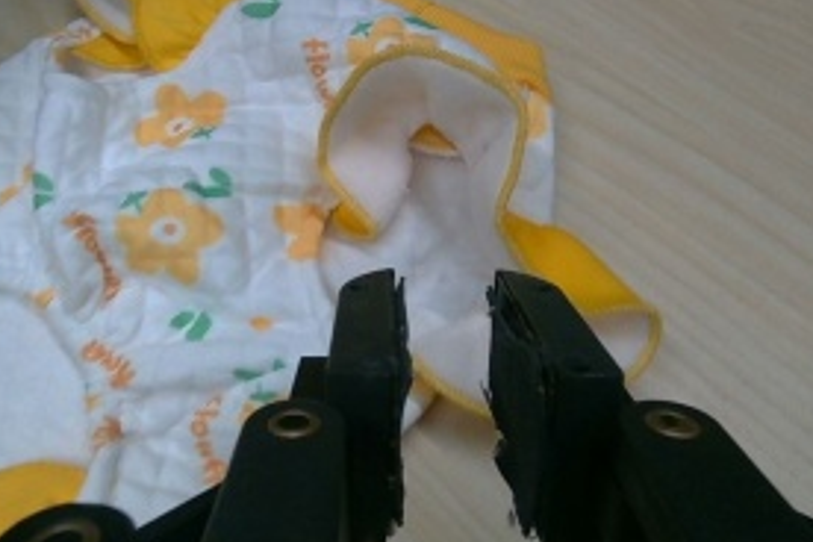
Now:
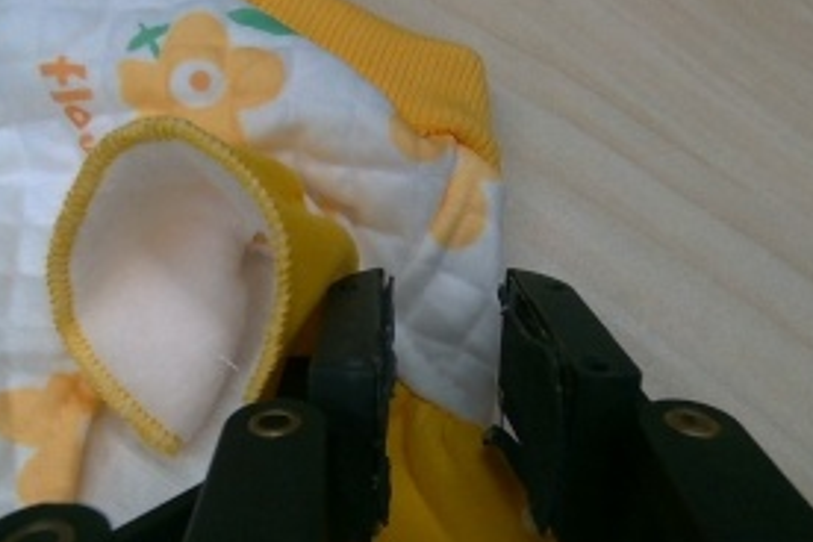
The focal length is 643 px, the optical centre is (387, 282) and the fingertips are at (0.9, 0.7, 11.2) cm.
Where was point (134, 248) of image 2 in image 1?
[353, 132]
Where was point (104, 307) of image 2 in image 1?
[339, 159]
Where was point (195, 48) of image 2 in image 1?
[388, 33]
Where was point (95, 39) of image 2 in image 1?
[331, 30]
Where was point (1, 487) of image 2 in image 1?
[279, 252]
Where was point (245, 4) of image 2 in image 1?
[412, 14]
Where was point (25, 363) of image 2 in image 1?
[290, 191]
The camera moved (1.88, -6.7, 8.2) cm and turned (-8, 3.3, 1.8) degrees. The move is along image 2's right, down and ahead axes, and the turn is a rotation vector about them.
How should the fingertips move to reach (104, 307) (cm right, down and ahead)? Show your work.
Same point in image 1: (339, 159)
Lens distortion: small
With the camera's turn undone = (339, 159) rotated by (8, -3.3, -1.8) degrees = (293, 64)
Parallax in y = 64 - 307 = -243 px
Pixels from centre = 64 - 282 = -218 px
Depth = (focal length · move down - pixels from centre · move ahead) / parallax = (643 · (-6.7) - (-218) · 8.2) / (-243) = (-4308.1 - (-1787.6)) / (-243) = -2520.5 / (-243) = 10.4 cm
Right of the camera = (x - centre x) · depth / focal length = (104 - 387) · 10.4 / 643 = -4.6 cm
Down from the camera = (y - centre y) · depth / focal length = (307 - 282) · 10.4 / 643 = 0.4 cm
From the fingertips = (right, down, depth) - fingertips = (-4.6, 0.4, 10.4) - (0.9, 0.7, 11.2) = (-5.5, -0.3, -0.8) cm
Would the fingertips close on that exact spot? no
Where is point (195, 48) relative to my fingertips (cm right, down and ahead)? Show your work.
Same point in image 1: (388, 33)
Lens distortion: small
With the camera's turn undone = (388, 33) rotated by (8, -3.3, -1.8) degrees = (340, -77)
Parallax in x = 340 - 195 = 145 px
Pixels from centre = 340 - 387 = -47 px
Depth = (focal length · move right - pixels from centre · move ahead) / parallax = (643 · 1.88 - (-47) · 8.2) / 145 = (1208.84 - (-385.4)) / 145 = 1594.24 / 145 = 11.0 cm
Right of the camera = (x - centre x) · depth / focal length = (195 - 387) · 11.0 / 643 = -3.3 cm
Down from the camera = (y - centre y) · depth / focal length = (48 - 282) · 11.0 / 643 = -4.0 cm
From the fingertips = (right, down, depth) - fingertips = (-3.3, -4.0, 11.0) - (0.9, 0.7, 11.2) = (-4.2, -4.7, -0.2) cm
Would the fingertips close on that exact spot? no
